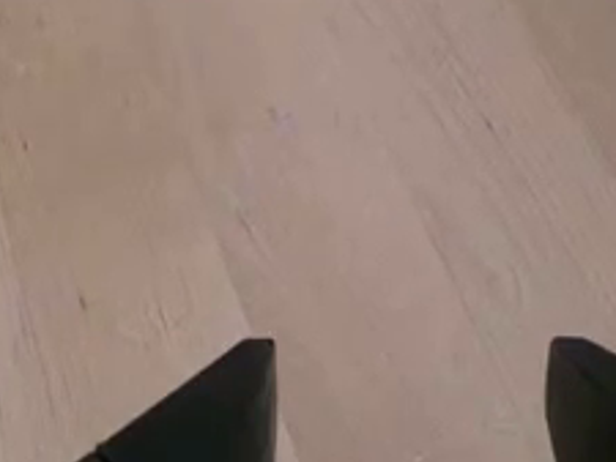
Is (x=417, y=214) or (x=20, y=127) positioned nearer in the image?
(x=417, y=214)

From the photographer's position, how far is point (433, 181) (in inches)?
8.35

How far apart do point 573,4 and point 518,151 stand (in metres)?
0.047

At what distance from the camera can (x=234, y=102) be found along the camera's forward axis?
0.746 ft

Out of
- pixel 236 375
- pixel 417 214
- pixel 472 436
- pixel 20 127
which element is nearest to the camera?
pixel 236 375

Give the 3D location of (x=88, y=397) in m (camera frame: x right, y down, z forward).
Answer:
(-0.048, 0.037, 0.199)

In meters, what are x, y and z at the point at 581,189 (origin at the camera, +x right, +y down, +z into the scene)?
(0.064, -0.010, 0.207)

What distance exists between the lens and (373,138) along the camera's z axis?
21.9 centimetres

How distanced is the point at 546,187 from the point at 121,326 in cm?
10.4

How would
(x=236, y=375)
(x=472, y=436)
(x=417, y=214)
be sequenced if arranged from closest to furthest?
(x=236, y=375), (x=472, y=436), (x=417, y=214)

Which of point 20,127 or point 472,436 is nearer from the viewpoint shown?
point 472,436

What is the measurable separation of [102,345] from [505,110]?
11.1 centimetres

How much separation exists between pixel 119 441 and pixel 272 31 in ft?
0.570

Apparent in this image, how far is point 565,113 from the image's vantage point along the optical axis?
21.6 cm

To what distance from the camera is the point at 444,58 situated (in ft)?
0.741

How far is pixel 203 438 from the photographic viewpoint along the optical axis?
77 mm

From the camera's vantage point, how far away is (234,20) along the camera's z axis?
238mm

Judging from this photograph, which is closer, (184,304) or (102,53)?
(184,304)

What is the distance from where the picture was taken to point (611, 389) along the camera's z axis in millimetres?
88

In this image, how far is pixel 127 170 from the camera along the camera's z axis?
0.729 ft

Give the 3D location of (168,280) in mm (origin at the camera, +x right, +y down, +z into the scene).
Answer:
(-32, 11, 209)

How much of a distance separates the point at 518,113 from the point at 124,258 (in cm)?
10.2

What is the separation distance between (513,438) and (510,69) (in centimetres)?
9.3
